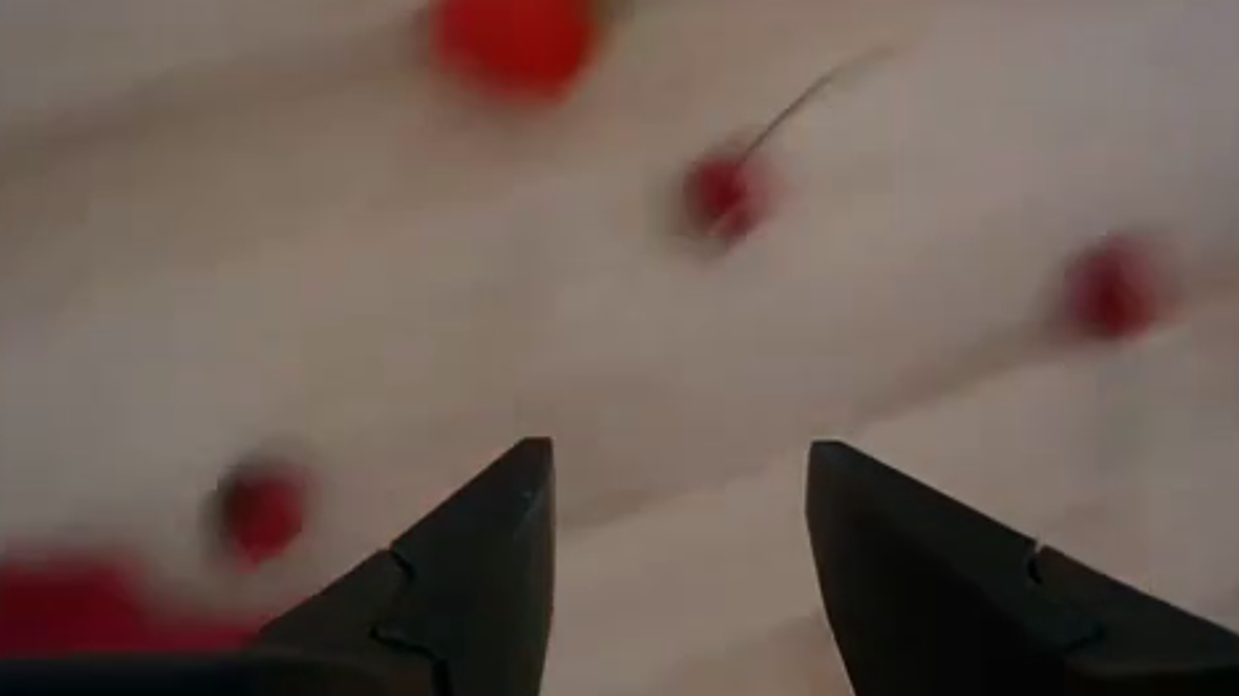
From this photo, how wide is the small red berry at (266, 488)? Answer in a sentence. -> That'd be about 2.1 centimeters.
